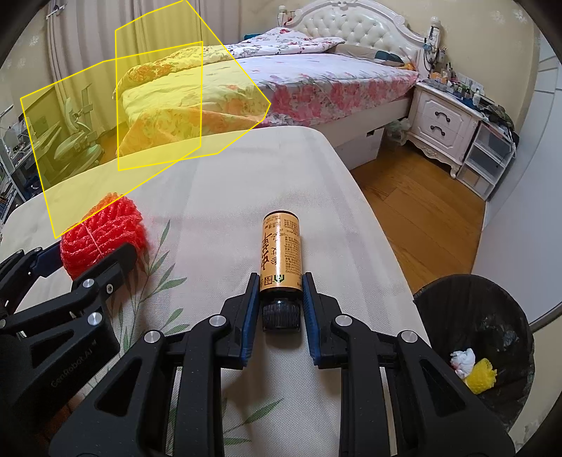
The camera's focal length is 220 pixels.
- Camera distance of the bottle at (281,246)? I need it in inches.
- 4.7 inches
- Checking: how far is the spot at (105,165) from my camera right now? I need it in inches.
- 9.2 inches
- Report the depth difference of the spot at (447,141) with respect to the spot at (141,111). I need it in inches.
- 25.8 inches
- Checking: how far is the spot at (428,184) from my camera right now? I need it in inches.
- 46.1 inches
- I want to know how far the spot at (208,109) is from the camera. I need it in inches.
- 17.3 inches
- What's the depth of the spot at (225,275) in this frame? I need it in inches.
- 5.2 inches
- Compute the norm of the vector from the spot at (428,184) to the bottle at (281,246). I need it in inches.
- 57.1 inches
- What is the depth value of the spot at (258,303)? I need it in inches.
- 4.2 inches
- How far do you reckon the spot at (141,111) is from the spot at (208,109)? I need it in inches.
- 9.7 inches
